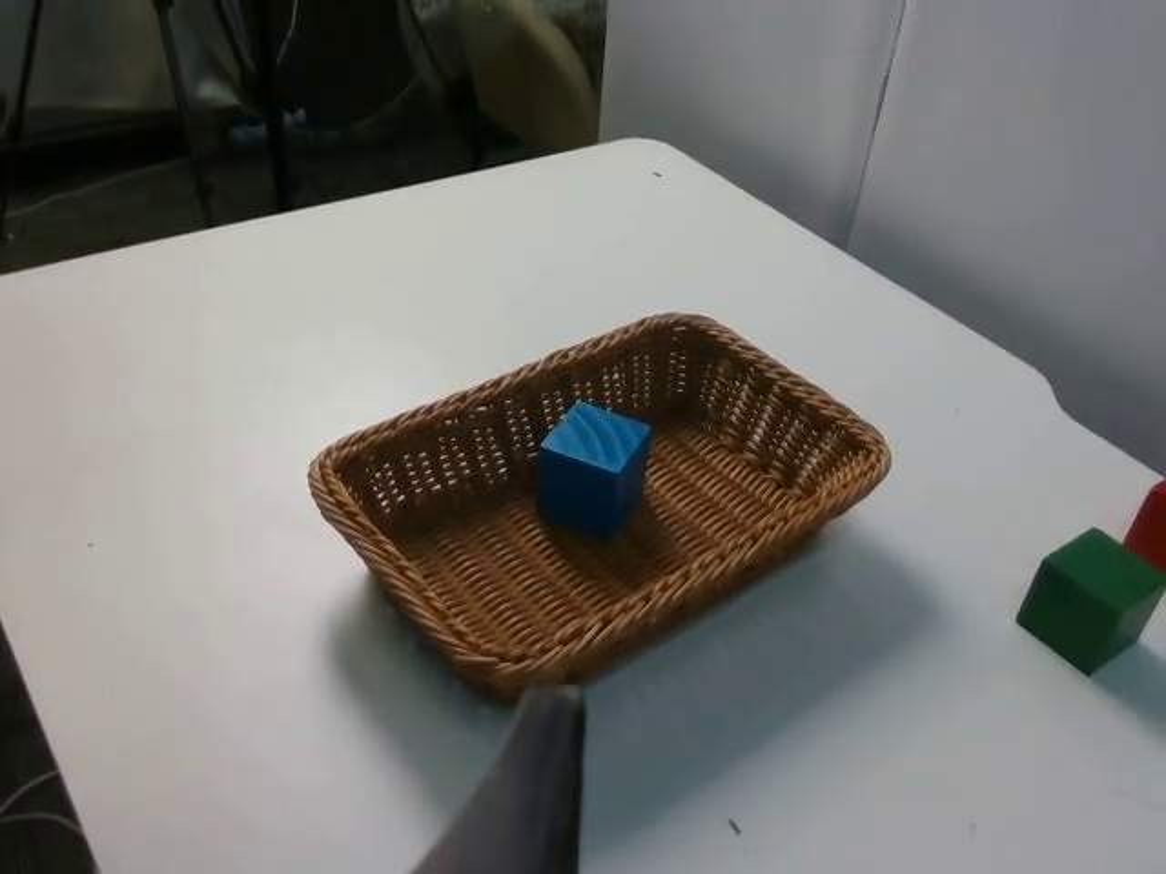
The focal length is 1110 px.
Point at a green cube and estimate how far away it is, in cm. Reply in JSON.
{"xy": [1090, 599], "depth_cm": 59.5}
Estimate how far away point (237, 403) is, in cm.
74.0
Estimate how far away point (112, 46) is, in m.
2.441
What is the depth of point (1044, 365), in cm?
90.5
